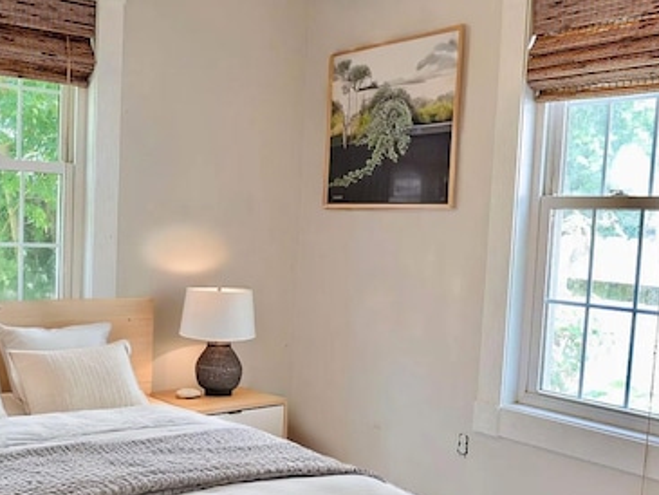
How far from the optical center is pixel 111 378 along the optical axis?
3464mm

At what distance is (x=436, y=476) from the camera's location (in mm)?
3942

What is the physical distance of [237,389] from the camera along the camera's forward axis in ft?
14.1

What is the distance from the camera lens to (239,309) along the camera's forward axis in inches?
158

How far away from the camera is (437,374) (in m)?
3.93

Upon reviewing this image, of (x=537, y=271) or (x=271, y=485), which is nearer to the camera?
(x=271, y=485)

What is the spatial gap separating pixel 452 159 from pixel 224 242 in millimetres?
1265

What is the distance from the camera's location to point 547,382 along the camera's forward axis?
3648mm

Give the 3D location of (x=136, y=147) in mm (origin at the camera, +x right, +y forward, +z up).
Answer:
(-927, 4006, 480)

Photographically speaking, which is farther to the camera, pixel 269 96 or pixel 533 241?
pixel 269 96

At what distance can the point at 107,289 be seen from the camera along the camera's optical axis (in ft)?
12.9

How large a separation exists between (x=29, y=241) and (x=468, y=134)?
204 centimetres

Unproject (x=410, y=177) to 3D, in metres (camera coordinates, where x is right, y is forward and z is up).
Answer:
(0.38, 4.06, 0.33)

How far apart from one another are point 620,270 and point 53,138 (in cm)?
251

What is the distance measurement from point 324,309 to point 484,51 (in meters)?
1.56

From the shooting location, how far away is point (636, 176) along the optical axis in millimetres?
3362

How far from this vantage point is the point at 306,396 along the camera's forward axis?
461 centimetres

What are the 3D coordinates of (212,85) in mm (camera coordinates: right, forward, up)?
(-598, 4286, 817)

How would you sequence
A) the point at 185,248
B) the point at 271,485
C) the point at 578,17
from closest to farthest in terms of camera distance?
the point at 271,485 < the point at 578,17 < the point at 185,248

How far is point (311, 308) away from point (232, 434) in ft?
5.45

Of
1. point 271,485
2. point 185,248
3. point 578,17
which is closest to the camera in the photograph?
point 271,485

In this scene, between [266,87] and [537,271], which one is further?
[266,87]

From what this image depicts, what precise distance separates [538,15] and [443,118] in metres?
0.60
